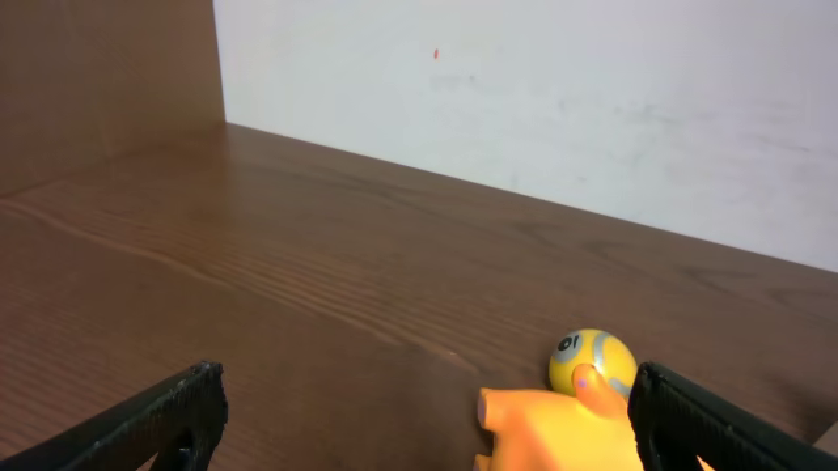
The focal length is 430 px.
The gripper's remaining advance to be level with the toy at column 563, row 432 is 3.0 inches.
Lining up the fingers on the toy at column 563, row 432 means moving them 2.8 inches to the right and 4.3 inches down.
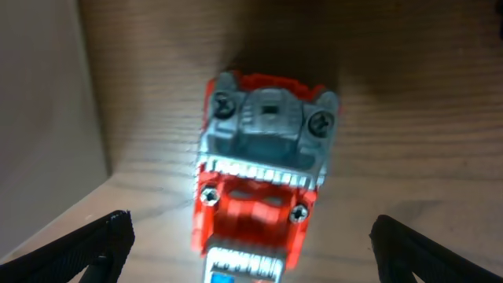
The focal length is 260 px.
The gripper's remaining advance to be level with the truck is 0.7 inches.
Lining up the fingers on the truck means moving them 0.2 inches to the right and 0.6 inches up.
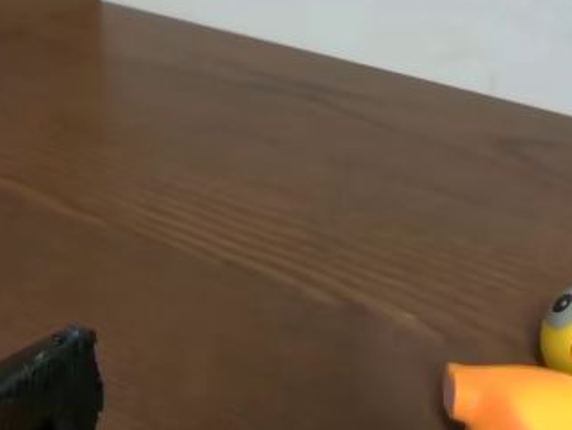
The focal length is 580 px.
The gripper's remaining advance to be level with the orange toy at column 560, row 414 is 3.2 inches.
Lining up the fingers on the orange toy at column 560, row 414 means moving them 2.9 inches to the right and 4.3 inches down.
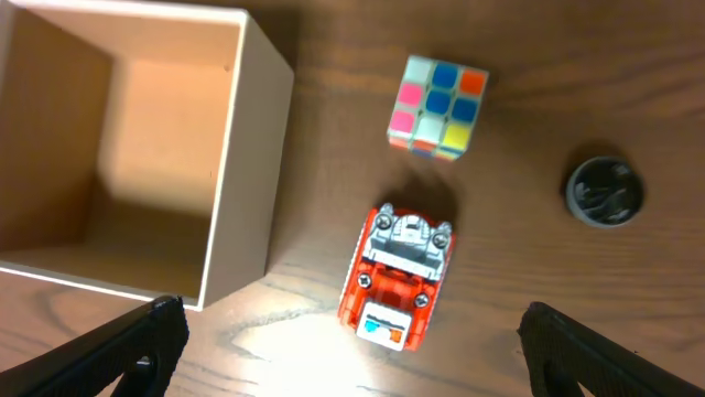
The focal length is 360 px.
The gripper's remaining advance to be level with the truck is 4.8 inches.
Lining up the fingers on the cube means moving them 2.3 inches to the right and 1.0 inches up.
